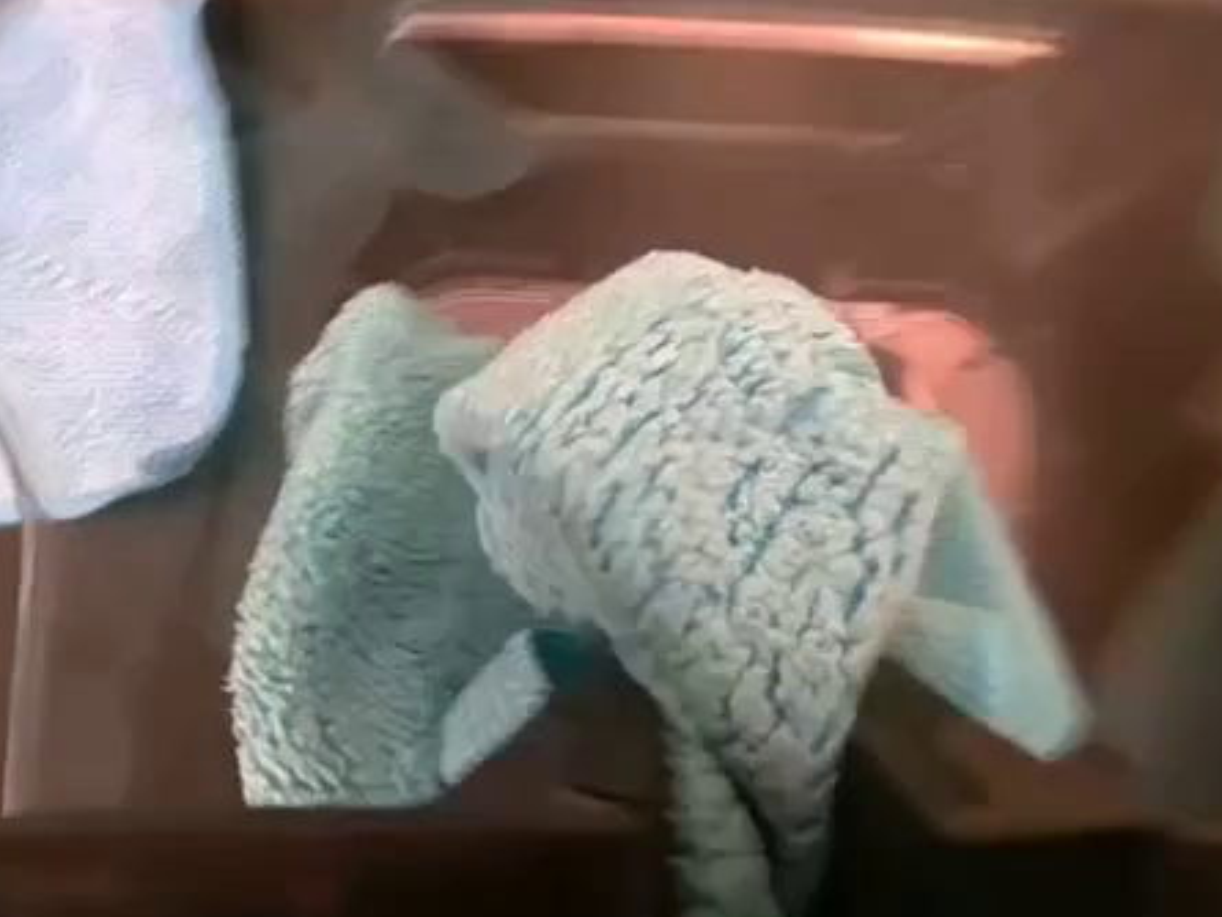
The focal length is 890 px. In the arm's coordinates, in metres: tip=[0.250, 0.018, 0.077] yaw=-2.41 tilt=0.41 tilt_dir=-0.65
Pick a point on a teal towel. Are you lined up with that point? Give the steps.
Teal towel: pixel (663, 520)
Where the gripper would land: (718, 569)
Offset right in the picture ~ -0.006 m
Offset up in the picture ~ 0.012 m
Picture right, in the arm's axes = (cos(yaw), sin(yaw)) = (cos(-2.41), sin(-2.41)) = (-0.744, -0.668)
Picture up, in the arm's axes = (-sin(yaw), cos(yaw)) = (0.668, -0.744)
Move = offset right * picture right + offset up * picture up = -0.006 * (-0.744, -0.668) + 0.012 * (0.668, -0.744) = (0.012, -0.005) m
Goal = tip + move = (0.250, 0.018) + (0.012, -0.005) = (0.262, 0.013) m
Distance to move = sqrt(0.012**2 + (-0.005)**2) = 0.013 m
Lined up (within 0.02 m)? 0.013 < 0.02, so yes
